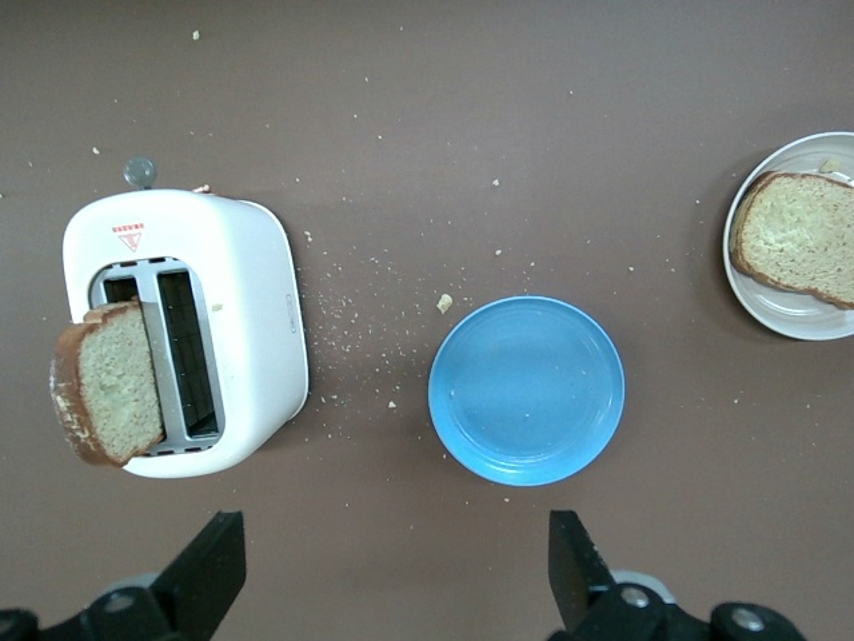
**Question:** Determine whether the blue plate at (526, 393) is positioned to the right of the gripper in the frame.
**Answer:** yes

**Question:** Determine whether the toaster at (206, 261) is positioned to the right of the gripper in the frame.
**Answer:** no

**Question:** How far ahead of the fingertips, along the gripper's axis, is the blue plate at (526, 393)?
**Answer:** around 37.8 centimetres

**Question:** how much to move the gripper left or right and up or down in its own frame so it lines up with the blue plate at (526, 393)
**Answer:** 10.9 centimetres to the right, 4.1 centimetres down

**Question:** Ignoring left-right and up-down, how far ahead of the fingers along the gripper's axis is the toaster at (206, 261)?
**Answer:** around 22.1 centimetres

